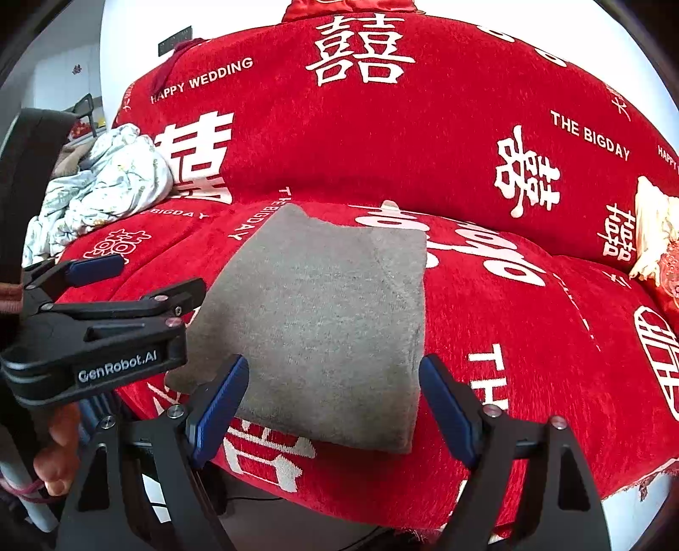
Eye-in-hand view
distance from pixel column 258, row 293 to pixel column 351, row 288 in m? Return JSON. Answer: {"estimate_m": 0.081}
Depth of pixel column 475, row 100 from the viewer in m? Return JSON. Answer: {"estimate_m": 0.387}
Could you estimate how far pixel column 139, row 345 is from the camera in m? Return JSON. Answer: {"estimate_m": 0.073}
